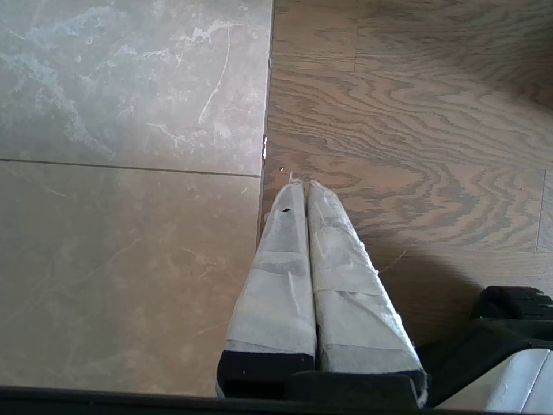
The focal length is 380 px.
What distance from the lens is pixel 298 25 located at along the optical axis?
56.9cm

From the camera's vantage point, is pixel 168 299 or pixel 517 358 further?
pixel 168 299

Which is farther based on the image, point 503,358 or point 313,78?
point 313,78

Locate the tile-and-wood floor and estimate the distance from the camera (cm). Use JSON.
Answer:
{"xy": [73, 202], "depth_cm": 58.2}

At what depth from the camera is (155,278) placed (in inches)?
22.97

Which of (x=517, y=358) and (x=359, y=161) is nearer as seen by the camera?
(x=517, y=358)

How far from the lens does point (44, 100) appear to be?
577 millimetres

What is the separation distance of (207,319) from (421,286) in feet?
1.143

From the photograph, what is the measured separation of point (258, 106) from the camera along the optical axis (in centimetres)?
57.6

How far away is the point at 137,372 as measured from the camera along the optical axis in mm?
590

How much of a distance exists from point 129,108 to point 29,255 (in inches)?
11.46

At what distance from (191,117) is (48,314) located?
402 mm

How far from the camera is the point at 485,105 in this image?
0.571m

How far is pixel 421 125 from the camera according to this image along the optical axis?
575 millimetres

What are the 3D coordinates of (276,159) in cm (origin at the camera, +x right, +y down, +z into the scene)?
(0.1, -7.6, 58.1)

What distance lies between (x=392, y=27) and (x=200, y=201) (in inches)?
15.74

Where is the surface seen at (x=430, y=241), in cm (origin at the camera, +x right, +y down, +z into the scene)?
(24.5, 5.3, 58.6)

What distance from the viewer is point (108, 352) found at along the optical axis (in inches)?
23.23
